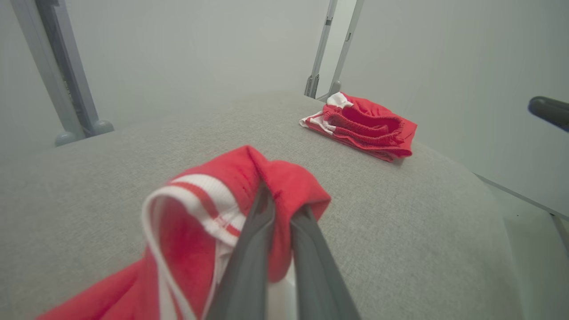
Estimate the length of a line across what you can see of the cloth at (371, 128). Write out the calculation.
True size ≈ 14.5 cm
Edge pixels: (323, 108), (410, 144)
Size in the image = √((410 - 323)² + (144 - 108)²) = 94 px
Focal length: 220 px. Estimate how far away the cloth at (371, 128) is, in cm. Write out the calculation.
Depth = focal length · true size / size in the image = 220 · 14.5 / 94 = 33.9 cm
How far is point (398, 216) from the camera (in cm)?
23.0
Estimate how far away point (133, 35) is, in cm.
46.2
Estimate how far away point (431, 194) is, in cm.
27.7
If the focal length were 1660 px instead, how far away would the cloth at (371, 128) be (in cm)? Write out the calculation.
Depth = focal length · true size / size in the image = 1660 · 14.5 / 94 = 256.1 cm
